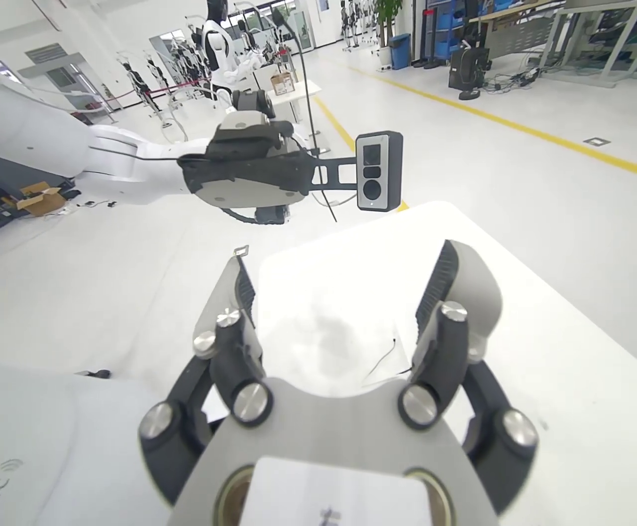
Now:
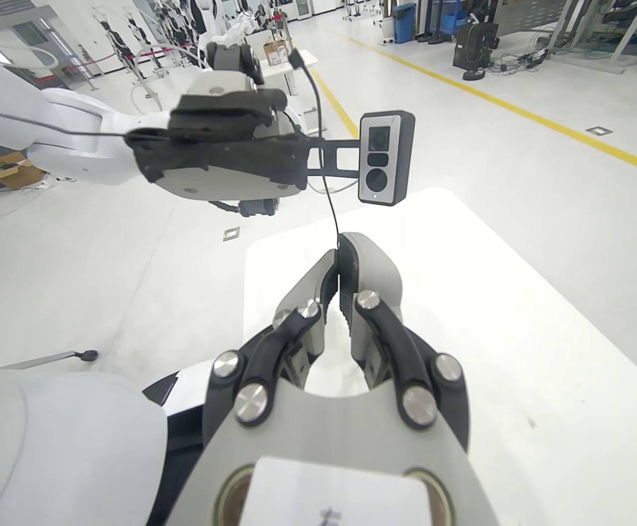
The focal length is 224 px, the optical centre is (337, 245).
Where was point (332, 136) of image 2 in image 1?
[334, 155]
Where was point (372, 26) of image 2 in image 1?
[370, 55]
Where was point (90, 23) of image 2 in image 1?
[113, 65]
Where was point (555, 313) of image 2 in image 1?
[561, 317]
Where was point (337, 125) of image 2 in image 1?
[340, 145]
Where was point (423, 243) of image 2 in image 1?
[427, 253]
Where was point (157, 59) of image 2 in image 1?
[172, 93]
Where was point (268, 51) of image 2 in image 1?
[275, 83]
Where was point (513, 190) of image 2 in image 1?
[515, 201]
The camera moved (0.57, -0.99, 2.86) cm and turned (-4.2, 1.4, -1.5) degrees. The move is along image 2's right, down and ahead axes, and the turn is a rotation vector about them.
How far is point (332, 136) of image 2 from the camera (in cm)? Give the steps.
Same point in image 1: (334, 155)
Lens distortion: small
With the camera's turn undone = (334, 155) rotated by (4.2, -1.4, 1.5) degrees = (331, 135)
Parallax in x = 331 - 332 = -1 px, too small to triangulate
Depth: about 251.6 cm
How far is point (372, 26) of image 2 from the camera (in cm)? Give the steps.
Same point in image 1: (370, 55)
Lens distortion: small
With the camera's turn undone = (370, 55) rotated by (4.2, -1.4, 1.5) degrees = (372, 27)
Parallax in y = 27 - 26 = 1 px, too small to triangulate
Depth: about 530.0 cm
